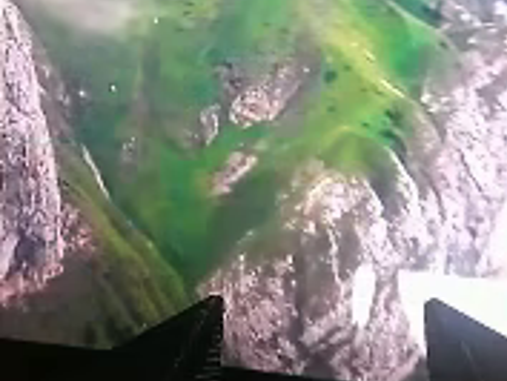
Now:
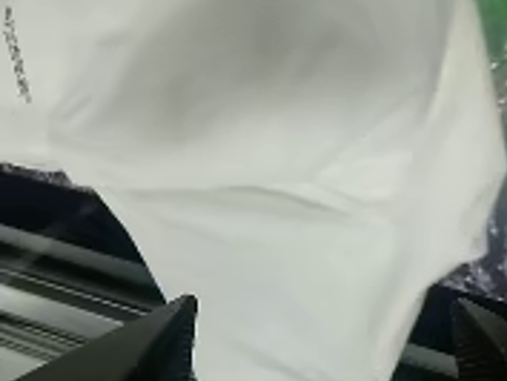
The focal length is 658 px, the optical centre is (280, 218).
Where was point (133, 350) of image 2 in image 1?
on the gripper
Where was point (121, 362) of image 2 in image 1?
on the gripper
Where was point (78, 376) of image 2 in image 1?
on the gripper
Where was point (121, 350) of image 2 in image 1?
on the gripper
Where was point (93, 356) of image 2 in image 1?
on the gripper
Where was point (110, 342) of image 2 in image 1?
on the gripper
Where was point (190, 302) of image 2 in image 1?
on the gripper
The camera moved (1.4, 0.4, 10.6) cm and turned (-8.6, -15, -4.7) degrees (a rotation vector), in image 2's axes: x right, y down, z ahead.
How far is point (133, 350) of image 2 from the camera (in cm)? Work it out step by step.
In image 1: it moves with the camera, so can't triangulate
Depth ≈ 12.8 cm
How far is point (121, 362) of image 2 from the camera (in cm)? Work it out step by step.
In image 1: it moves with the camera, so can't triangulate
Depth ≈ 12.3 cm
